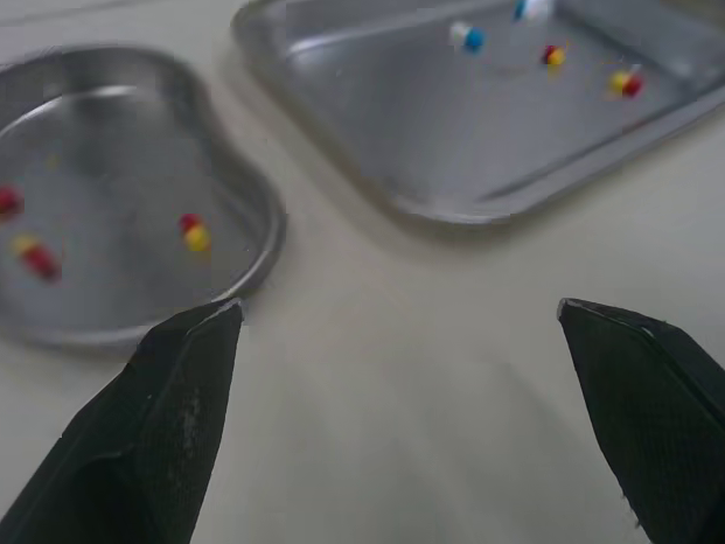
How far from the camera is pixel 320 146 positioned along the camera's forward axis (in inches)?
9.07

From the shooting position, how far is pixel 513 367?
168 mm

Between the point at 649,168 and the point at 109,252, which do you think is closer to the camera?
the point at 109,252

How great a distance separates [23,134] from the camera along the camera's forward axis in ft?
0.703

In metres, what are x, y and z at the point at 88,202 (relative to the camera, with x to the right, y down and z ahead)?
(-0.117, -0.030, 0.195)

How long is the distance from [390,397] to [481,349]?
1.57 inches

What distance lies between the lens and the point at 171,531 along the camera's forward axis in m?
0.063

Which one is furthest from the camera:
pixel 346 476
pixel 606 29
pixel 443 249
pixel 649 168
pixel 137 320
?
pixel 606 29

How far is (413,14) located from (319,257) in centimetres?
23.6

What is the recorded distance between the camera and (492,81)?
0.289m

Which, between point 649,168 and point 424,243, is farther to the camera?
point 649,168

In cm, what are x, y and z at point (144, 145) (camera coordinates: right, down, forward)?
(-10.4, -6.0, 21.8)

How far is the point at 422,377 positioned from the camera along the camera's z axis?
0.535 ft

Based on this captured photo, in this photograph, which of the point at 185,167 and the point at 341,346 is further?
the point at 185,167

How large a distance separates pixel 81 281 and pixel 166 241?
0.034 meters

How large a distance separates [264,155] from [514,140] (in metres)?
0.135

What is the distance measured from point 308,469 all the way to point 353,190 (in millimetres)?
123

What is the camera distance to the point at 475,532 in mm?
134

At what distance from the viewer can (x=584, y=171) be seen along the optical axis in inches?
7.98

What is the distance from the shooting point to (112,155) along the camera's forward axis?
0.697 ft

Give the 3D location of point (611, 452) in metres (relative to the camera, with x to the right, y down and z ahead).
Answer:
(0.044, 0.032, 0.081)

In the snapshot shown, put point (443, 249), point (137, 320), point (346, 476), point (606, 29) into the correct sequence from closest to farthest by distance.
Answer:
point (346, 476), point (137, 320), point (443, 249), point (606, 29)

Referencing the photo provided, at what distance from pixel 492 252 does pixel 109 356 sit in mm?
153
